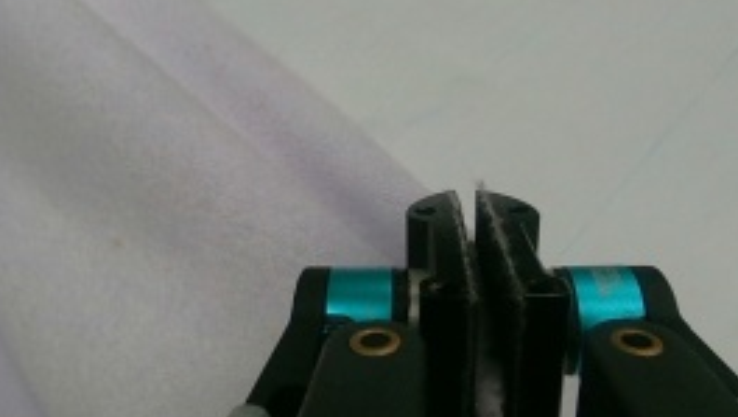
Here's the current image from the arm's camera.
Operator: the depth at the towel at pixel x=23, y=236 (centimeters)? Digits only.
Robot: 17.7
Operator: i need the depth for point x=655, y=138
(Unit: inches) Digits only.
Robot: 8.6
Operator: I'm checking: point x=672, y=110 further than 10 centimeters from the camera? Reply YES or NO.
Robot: YES
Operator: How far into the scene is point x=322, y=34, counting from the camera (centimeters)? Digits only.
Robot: 27.0
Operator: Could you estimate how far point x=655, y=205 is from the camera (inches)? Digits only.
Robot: 7.9
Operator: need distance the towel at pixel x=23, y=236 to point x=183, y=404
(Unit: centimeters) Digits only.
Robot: 7.3
